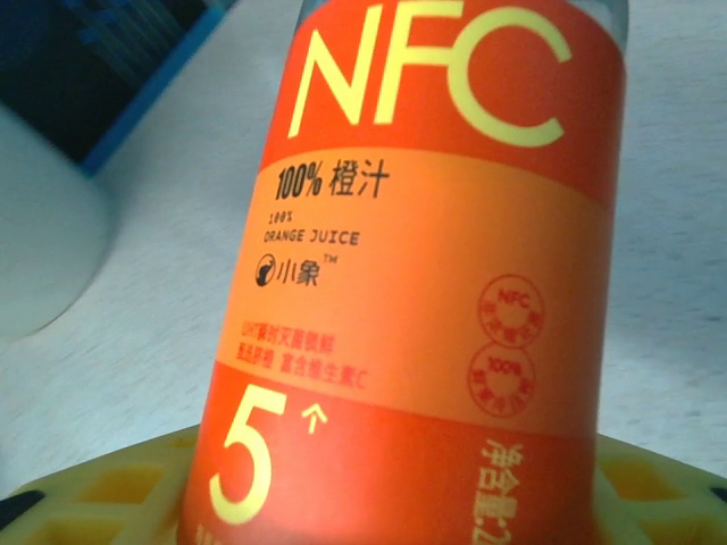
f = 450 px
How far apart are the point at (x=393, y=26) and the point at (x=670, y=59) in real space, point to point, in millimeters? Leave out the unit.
423

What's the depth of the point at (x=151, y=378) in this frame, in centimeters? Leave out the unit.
41.4

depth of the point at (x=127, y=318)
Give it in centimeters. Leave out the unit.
46.3

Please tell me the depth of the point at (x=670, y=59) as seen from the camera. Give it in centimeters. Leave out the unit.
36.1

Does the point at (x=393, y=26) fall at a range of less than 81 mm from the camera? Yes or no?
Yes.

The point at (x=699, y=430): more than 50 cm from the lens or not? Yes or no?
No.

